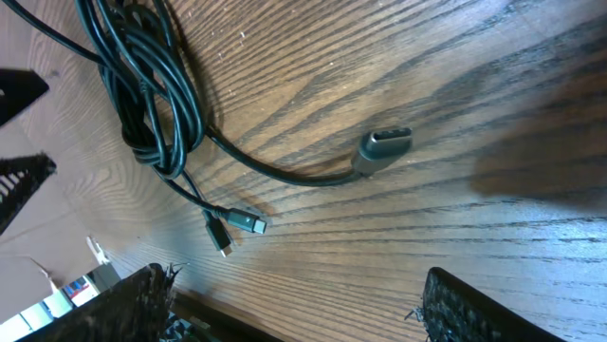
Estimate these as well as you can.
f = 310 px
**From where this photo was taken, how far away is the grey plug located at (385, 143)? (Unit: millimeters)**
Close to 109 millimeters.

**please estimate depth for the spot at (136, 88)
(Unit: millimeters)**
The spot at (136, 88) sits about 207 millimeters away.

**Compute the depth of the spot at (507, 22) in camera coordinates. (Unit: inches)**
The depth is 3.2 inches.

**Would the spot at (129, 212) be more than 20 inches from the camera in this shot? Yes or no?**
No.

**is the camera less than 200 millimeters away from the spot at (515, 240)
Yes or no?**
Yes.

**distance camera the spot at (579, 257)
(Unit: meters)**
I'd say 0.097 meters.

